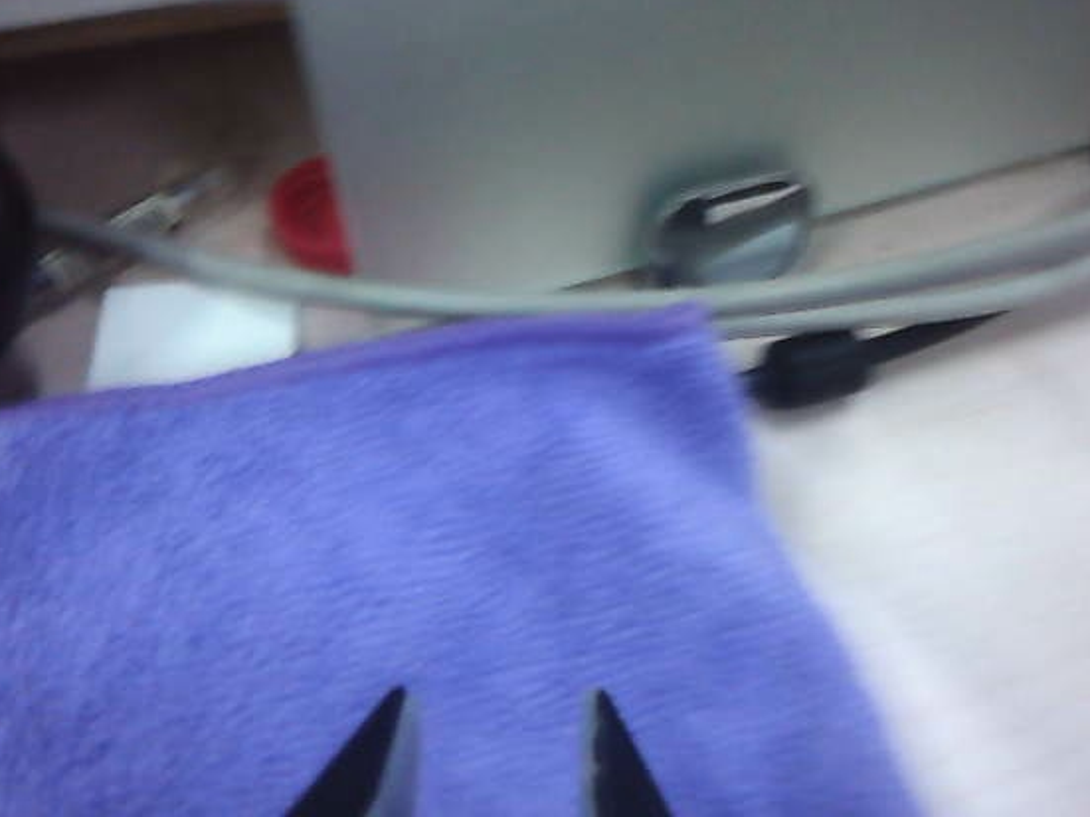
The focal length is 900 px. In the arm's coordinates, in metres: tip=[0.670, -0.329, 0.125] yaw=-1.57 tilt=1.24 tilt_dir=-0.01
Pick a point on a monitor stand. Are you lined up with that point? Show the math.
Monitor stand: at (728, 66)
Going straight down, the gripper lands at: (509, 808)
Error right in the image ~ 0.035 m
Error up in the image ~ 0.125 m
Image right, in the arm's axes = (cos(yaw), sin(yaw)) = (cos(-1.57), sin(-1.57)) = (0.001, -1.000)
Image up, in the arm's axes = (-sin(yaw), cos(yaw)) = (1.000, 0.001)
Move = error right * image right + error up * image up = 0.035 * (0.001, -1.000) + 0.125 * (1.000, 0.001) = (0.125, -0.035) m
New position = tip + move = (0.670, -0.329) + (0.125, -0.035) = (0.795, -0.364) m
Distance to move = sqrt(0.125**2 + (-0.035)**2) = 0.130 m
Lined up (within 0.02 m)? 0.130 >= 0.02, so no
